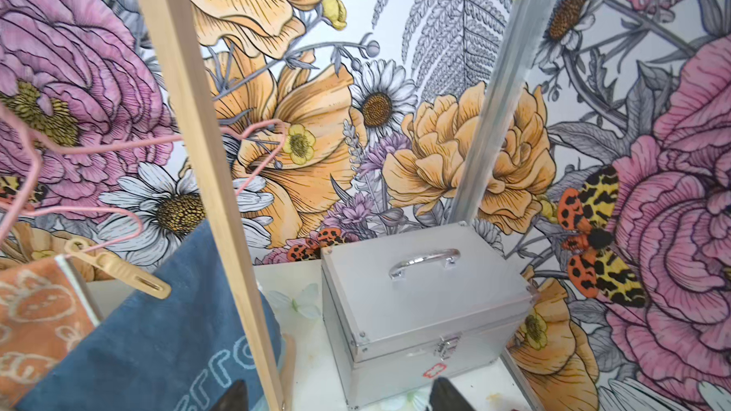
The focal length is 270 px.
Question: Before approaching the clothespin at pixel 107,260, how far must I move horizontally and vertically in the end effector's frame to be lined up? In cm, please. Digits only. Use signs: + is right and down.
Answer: [-18.9, 2.8]

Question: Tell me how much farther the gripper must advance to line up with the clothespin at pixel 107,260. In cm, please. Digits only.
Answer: 12.3

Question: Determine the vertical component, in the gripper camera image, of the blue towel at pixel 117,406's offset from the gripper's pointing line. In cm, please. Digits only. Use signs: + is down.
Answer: 13.5

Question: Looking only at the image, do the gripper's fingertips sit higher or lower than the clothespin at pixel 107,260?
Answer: lower

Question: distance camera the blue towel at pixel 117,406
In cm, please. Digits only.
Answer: 22.8

